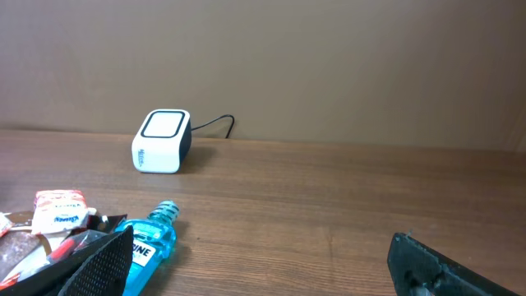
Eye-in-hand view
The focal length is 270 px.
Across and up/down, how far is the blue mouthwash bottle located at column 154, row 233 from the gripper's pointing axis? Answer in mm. left 124, down 146
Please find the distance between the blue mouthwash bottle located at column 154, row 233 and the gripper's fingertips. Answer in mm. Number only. 253
